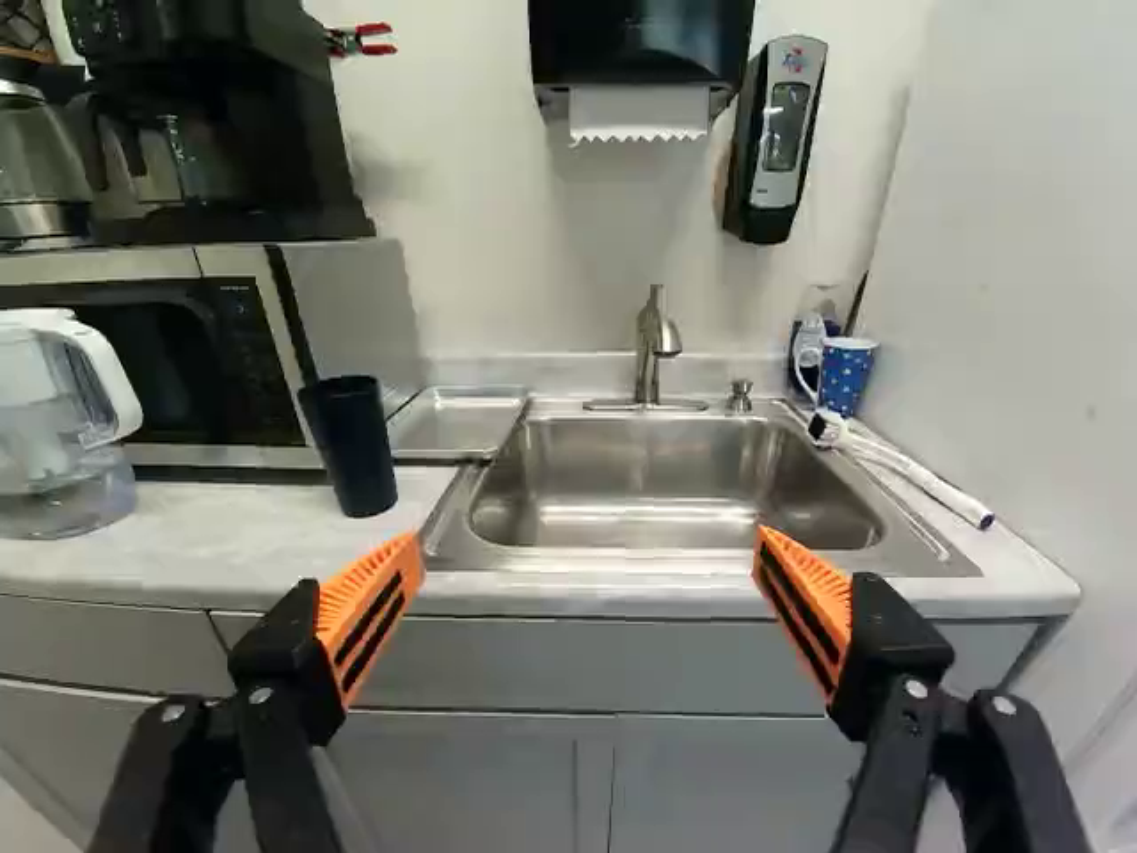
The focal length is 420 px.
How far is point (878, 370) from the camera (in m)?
0.73
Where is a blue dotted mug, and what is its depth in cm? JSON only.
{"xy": [846, 374], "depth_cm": 72.6}
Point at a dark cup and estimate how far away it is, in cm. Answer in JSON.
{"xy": [352, 446], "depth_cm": 47.5}
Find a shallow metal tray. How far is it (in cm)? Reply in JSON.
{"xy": [457, 402], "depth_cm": 86.3}
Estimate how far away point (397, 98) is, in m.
0.71
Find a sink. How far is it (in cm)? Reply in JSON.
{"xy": [665, 489], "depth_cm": 82.8}
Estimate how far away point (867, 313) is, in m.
0.76
